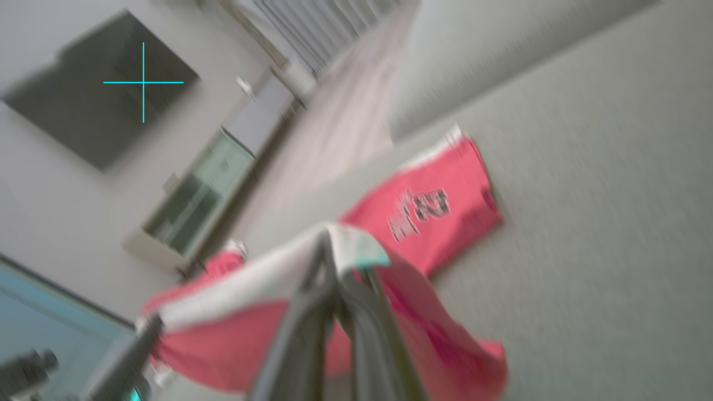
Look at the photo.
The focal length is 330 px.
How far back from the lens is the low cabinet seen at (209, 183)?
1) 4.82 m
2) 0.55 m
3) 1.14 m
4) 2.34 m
4
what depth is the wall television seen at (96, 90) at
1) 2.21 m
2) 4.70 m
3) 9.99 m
1
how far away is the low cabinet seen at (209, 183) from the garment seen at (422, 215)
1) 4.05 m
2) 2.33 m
2
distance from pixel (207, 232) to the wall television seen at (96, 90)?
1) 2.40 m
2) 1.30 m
2
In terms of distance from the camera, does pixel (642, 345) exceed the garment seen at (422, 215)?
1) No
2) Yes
1
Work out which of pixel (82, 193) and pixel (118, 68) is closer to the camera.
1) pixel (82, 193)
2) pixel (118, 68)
1
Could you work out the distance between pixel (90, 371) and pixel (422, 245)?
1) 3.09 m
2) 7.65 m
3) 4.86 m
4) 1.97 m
1
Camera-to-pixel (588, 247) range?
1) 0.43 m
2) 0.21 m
2
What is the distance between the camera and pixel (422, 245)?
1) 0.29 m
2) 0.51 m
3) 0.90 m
1
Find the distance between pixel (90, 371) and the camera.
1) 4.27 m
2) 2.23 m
2
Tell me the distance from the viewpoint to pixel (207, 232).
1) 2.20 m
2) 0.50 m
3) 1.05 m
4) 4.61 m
1
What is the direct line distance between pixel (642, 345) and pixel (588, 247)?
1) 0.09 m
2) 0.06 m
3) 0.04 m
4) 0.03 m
2
